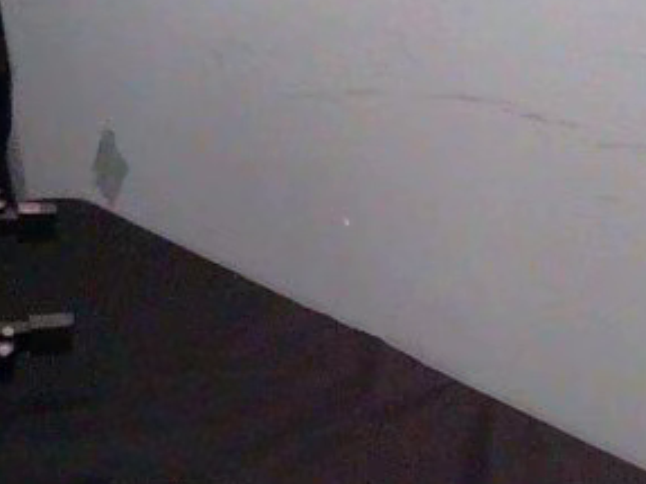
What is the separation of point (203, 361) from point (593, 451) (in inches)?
10.09

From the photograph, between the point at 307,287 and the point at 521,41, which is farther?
the point at 307,287

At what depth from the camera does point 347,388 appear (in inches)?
21.65

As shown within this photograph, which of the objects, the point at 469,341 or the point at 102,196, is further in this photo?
the point at 102,196

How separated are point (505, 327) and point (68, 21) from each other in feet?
1.79

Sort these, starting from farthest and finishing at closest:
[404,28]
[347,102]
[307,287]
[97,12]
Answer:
[97,12] → [307,287] → [347,102] → [404,28]

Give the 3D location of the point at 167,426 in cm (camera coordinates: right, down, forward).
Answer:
(-8.9, 10.8, 51.6)

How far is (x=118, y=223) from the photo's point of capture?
85.3cm

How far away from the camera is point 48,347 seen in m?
0.39

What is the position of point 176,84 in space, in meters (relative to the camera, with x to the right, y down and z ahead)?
(-0.119, -0.128, 0.746)

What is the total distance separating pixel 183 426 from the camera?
51.5cm

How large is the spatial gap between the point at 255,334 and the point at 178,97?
234 millimetres

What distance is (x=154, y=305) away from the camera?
67.8 cm

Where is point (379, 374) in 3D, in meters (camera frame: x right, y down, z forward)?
(0.037, 0.086, 0.565)

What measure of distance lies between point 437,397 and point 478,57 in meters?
0.20

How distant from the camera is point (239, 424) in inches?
20.28

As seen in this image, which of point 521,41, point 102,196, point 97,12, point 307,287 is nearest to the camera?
point 521,41

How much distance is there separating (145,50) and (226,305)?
0.24 m

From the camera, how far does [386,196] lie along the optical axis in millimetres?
584

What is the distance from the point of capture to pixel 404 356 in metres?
0.59

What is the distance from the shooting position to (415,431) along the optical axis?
50.0cm

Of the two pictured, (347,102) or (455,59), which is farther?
(347,102)

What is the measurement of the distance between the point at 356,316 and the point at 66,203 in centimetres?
40.6
